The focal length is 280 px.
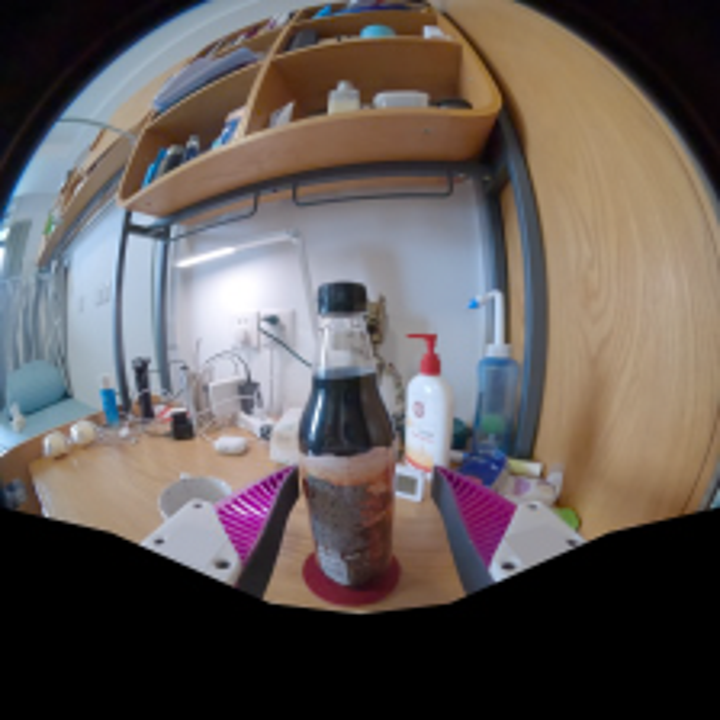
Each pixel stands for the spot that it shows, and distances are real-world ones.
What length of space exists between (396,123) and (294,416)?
0.578 meters

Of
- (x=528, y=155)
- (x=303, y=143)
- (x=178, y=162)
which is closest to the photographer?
(x=528, y=155)

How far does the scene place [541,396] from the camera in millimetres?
352

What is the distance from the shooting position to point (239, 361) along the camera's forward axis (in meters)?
0.656

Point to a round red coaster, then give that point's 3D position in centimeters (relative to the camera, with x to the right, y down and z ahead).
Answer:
[348, 589], at (-1.1, 19.9, 17.8)

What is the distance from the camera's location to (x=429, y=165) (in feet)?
1.362

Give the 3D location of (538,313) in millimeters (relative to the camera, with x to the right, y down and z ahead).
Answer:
(250, -64, 337)

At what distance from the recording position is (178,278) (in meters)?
0.672

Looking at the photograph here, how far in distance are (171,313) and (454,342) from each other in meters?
0.780

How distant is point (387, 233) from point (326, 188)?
0.169 m

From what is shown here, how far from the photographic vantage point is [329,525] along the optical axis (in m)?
0.148

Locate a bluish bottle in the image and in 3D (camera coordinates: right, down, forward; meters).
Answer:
(493,393), at (0.195, 0.052, 0.382)

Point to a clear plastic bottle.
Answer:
[348,435]

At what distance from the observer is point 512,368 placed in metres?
0.373

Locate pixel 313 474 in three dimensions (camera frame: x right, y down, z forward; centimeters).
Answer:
(-2.6, 6.2, 14.1)

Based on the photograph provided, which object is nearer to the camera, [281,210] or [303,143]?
[303,143]

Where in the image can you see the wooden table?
[130, 483]

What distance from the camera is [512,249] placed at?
0.442 meters

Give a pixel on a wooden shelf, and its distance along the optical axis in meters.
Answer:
[323, 146], 0.370 meters

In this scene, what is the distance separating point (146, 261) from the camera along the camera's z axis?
2.095ft

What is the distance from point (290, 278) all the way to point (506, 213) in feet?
1.605

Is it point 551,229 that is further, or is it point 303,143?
point 303,143
